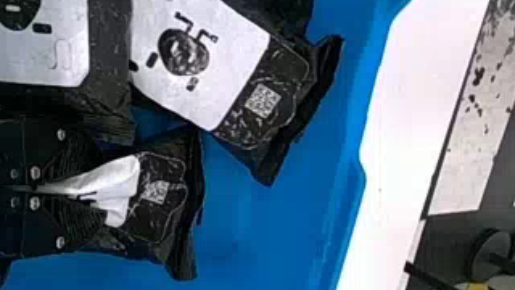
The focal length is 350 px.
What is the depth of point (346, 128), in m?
0.188
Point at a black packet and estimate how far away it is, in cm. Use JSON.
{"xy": [182, 79], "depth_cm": 16.7}
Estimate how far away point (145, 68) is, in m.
0.164
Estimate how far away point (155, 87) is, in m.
0.168
